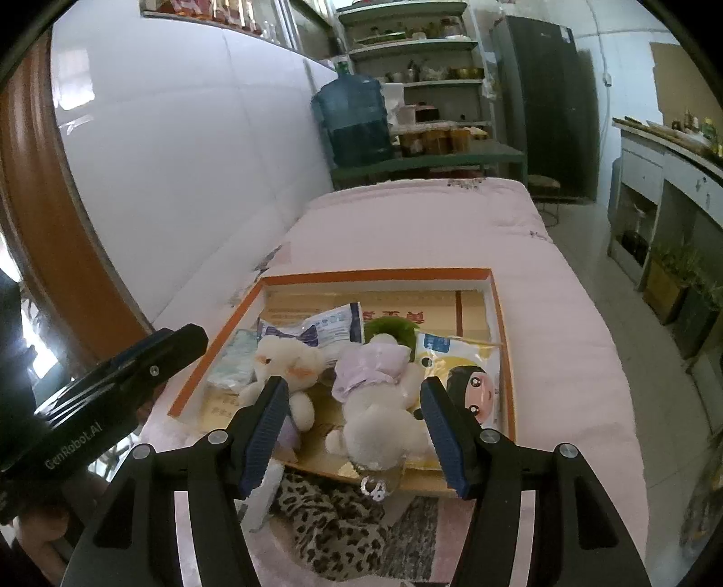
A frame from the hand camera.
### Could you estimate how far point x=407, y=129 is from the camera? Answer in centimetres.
94.4

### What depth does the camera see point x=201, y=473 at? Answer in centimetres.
5.5

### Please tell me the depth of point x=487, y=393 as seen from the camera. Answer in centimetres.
18.9

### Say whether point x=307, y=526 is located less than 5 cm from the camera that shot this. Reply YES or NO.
NO

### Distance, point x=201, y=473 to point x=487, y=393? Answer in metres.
0.194

